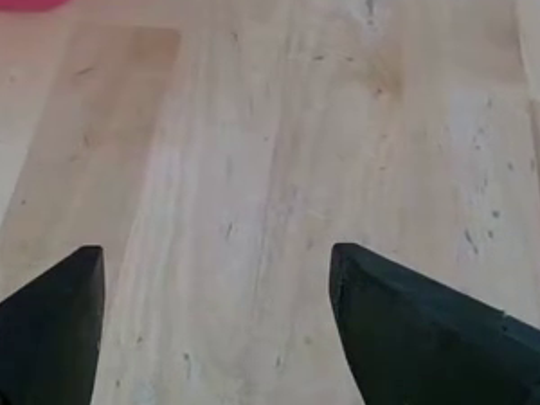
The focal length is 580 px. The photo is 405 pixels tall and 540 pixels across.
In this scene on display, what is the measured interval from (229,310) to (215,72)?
100mm

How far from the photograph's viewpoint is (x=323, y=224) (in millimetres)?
209

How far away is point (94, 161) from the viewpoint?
21.3 cm

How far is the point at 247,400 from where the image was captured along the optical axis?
0.179 m

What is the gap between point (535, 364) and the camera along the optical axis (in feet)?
0.225

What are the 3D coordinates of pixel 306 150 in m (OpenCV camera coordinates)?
(0.013, -0.020, 0.223)

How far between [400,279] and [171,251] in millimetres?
119

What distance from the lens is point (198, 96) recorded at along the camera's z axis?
9.10 inches

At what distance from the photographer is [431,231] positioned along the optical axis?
21.1cm

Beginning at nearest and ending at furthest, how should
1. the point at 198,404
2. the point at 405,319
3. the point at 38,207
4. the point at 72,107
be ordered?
the point at 405,319
the point at 198,404
the point at 38,207
the point at 72,107

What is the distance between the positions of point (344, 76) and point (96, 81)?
0.101 metres

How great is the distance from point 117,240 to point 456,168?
0.405 ft

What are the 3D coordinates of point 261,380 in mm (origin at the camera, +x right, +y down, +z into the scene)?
(-3, 53, 182)

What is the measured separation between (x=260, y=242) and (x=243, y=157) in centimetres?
3.5

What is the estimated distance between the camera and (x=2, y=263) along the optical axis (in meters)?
0.191

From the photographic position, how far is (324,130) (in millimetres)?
227

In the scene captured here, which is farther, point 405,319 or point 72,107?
point 72,107

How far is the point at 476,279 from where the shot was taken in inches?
8.01

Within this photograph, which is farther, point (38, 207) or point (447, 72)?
point (447, 72)

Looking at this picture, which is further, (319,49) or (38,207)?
(319,49)

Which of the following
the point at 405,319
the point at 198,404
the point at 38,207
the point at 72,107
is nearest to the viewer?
the point at 405,319

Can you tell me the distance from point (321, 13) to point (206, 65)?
57 mm

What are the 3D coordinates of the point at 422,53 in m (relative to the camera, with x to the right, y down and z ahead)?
(0.061, -0.061, 0.249)
